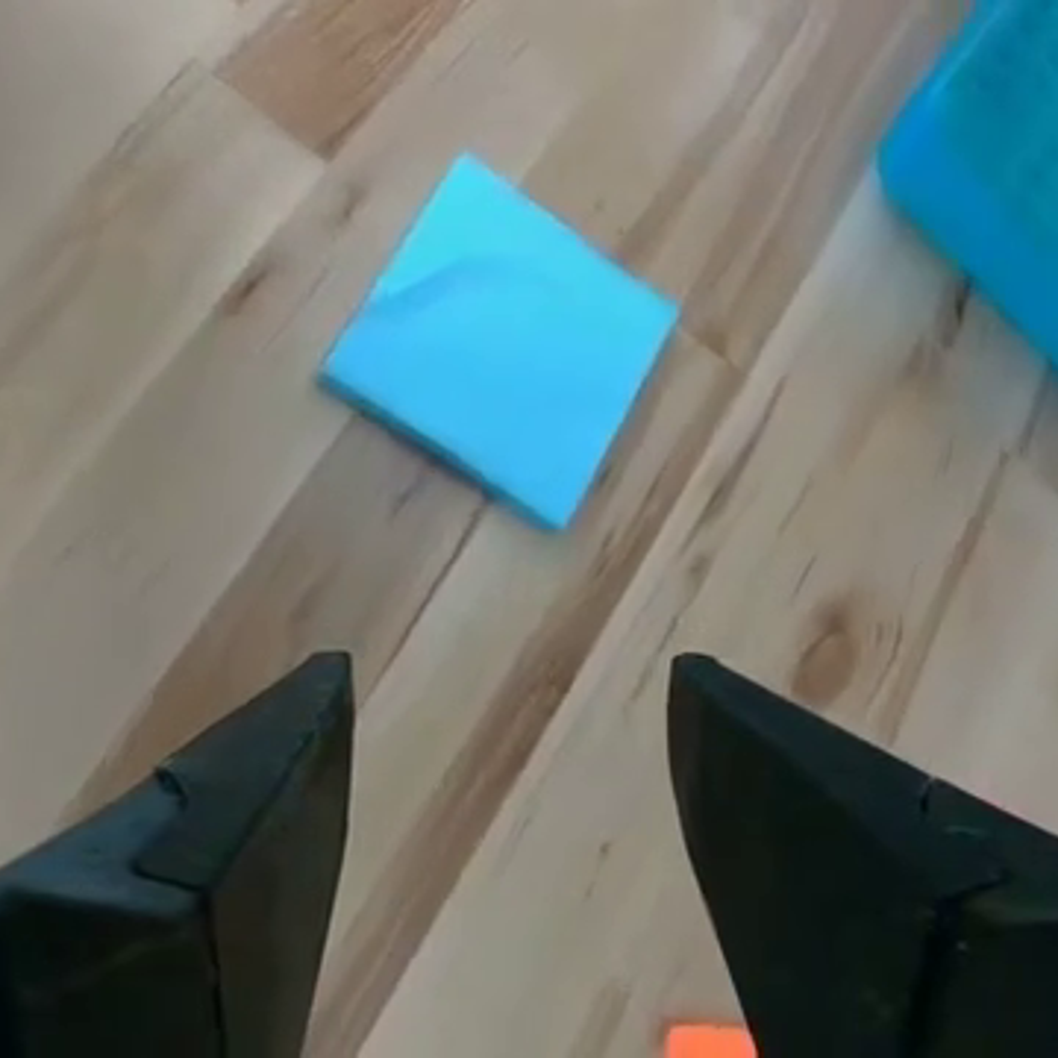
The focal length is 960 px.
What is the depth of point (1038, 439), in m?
0.320
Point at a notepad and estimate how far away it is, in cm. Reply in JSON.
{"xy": [501, 339], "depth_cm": 25.8}
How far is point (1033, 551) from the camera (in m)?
0.312
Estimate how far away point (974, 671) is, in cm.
29.8
